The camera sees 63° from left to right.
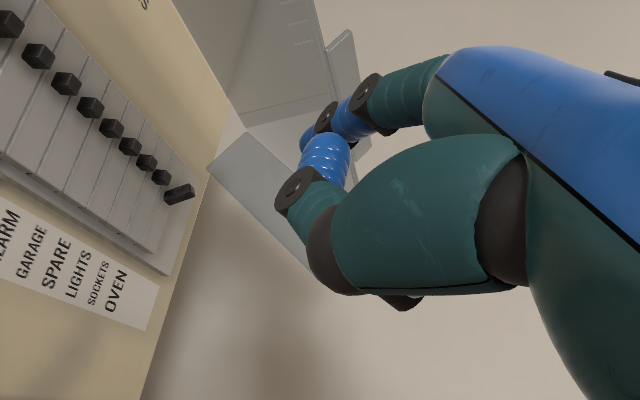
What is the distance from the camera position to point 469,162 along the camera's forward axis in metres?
0.086

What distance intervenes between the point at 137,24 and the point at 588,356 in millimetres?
287

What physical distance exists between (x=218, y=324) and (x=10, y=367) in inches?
10.01

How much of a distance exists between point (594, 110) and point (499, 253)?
2.5 centimetres

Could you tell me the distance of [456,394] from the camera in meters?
0.418

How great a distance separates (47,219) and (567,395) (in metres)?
0.386

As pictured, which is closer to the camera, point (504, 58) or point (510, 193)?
point (510, 193)

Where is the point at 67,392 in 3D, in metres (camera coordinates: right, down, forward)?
(-0.130, 0.099, 0.268)

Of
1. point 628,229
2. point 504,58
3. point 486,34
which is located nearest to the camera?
point 628,229

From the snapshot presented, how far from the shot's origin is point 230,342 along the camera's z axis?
1.537 ft

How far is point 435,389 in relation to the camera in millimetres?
423

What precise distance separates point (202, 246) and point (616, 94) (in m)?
0.467

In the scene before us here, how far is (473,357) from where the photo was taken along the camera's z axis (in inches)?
16.83

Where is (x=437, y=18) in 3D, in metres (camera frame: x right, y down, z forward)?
(0.130, -0.201, 0.575)

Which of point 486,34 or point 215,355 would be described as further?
point 486,34

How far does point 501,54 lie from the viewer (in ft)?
0.366

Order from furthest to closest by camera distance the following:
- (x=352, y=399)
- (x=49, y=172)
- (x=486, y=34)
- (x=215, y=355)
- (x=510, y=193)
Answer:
(x=486, y=34)
(x=215, y=355)
(x=352, y=399)
(x=49, y=172)
(x=510, y=193)

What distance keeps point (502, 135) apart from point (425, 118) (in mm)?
31

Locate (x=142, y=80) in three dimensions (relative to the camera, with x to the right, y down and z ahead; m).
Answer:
(-0.102, -0.069, 0.300)

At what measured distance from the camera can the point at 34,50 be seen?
7.94 inches

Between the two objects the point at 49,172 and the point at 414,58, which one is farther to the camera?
the point at 414,58

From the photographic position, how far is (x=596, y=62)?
1.699 ft

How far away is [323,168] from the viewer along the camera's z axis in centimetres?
15.7
